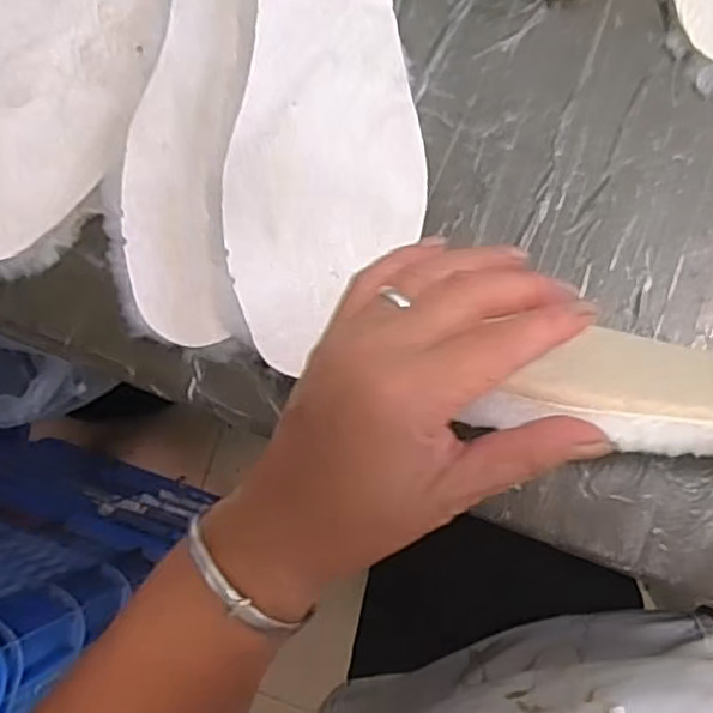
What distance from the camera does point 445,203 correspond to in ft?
1.22

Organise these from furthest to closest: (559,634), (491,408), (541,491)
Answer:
1. (559,634)
2. (541,491)
3. (491,408)

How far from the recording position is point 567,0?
0.37m

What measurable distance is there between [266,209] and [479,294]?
0.14 m

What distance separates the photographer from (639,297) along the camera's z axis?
1.143 feet

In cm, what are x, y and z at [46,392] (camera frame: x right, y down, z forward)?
(-23.7, 2.9, 62.6)

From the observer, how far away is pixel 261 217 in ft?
1.18

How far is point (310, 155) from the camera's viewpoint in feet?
1.18

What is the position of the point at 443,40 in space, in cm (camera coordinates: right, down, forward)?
(4.6, -15.9, 38.0)

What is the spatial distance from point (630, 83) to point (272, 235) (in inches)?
7.43

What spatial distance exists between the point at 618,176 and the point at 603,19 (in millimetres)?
79

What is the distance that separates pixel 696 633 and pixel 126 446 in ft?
3.58

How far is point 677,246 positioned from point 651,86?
79mm

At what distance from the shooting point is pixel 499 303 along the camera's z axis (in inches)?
10.27

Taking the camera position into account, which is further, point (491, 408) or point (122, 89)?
point (122, 89)

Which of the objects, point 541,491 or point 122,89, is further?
point 122,89

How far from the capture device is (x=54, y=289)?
411mm

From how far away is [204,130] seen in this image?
384 mm

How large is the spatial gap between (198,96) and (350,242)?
10.7 cm

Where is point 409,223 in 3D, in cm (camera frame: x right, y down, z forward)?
(2.7, -6.3, 36.1)

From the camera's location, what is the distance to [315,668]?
0.48 m

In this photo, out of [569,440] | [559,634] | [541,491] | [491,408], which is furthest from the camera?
[559,634]
